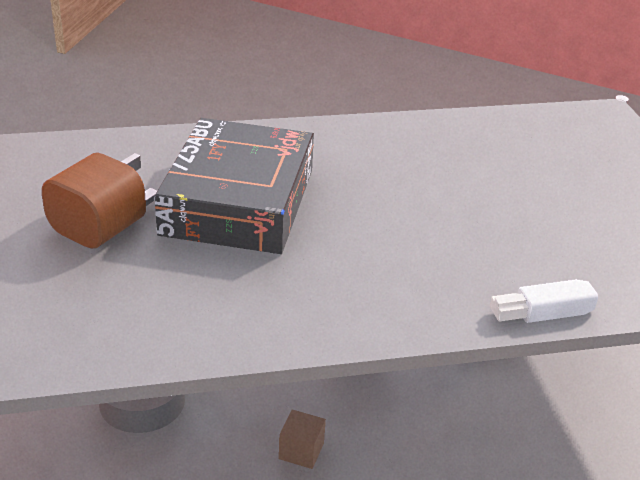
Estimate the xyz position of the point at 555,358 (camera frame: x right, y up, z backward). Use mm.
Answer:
(160, -80, -648)

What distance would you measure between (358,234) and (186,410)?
0.164m

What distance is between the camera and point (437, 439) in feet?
1.917

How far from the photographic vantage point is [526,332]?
1.540 ft

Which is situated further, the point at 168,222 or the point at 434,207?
the point at 434,207

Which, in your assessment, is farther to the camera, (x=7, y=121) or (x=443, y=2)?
(x=443, y=2)

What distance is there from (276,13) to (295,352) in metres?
3.649

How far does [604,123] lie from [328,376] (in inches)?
12.06

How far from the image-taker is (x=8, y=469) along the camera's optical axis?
0.550 meters

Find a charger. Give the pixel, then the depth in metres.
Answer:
[96,198], 0.487 metres

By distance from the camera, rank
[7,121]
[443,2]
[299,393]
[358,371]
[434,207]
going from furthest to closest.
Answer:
[443,2]
[7,121]
[299,393]
[434,207]
[358,371]

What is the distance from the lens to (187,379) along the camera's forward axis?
17.02 inches

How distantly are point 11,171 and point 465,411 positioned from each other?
314 millimetres

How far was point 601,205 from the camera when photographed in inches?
22.18

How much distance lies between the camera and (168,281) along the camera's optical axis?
0.488m

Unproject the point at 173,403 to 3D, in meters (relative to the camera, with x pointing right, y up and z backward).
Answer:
(-0.089, -0.099, -0.578)

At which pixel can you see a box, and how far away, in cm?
(235, 185), 51.2 cm

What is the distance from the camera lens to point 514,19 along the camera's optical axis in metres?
3.580

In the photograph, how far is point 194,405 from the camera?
597mm
